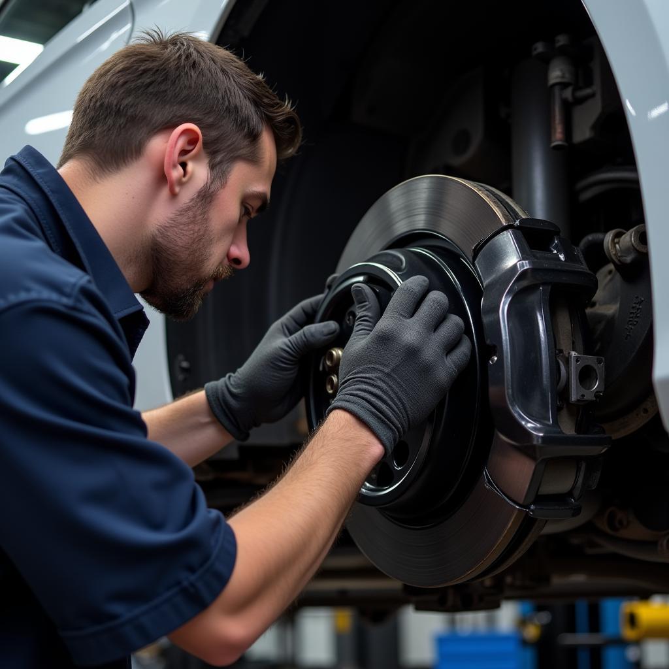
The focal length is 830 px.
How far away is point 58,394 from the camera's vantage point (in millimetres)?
626

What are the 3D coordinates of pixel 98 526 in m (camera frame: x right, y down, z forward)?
(-0.17, 0.14, 0.61)

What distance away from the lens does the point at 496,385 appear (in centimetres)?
79

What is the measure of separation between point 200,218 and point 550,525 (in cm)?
55

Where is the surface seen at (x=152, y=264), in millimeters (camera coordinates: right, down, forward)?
(-205, -79, 936)

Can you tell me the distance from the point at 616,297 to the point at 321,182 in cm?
54

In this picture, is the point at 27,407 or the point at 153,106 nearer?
the point at 27,407

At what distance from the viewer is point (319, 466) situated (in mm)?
784

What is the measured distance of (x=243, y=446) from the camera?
131 cm

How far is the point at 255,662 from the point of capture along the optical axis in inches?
219

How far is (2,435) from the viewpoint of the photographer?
0.62 metres

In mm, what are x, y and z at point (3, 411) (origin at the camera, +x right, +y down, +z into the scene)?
(-247, 58, 622)

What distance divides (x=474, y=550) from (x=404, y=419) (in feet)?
0.53

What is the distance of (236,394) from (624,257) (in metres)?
0.53

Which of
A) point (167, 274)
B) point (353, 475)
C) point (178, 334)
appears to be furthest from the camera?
point (178, 334)

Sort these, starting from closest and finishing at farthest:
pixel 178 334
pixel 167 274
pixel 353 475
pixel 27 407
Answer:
pixel 27 407 < pixel 353 475 < pixel 167 274 < pixel 178 334

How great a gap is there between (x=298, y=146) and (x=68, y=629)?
2.41ft

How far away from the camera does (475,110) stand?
119 centimetres

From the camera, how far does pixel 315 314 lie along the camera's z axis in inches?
43.7

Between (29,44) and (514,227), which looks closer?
(514,227)

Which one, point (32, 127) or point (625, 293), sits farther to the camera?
point (32, 127)

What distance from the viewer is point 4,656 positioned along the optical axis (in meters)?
0.69

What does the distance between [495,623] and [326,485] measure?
19.4ft
